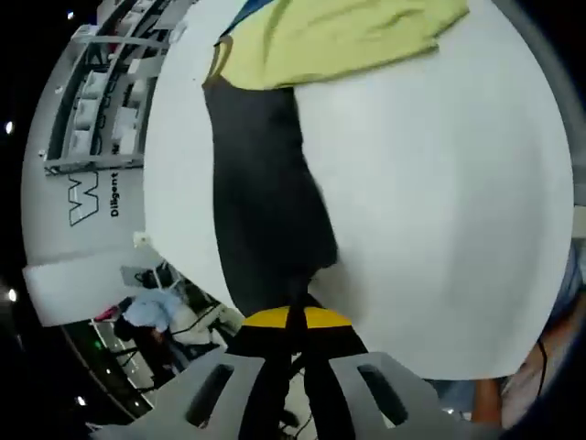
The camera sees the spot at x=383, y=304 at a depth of 0.150 meters.
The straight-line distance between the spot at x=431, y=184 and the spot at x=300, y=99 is 0.149 meters.
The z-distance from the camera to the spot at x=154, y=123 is 0.562 meters.
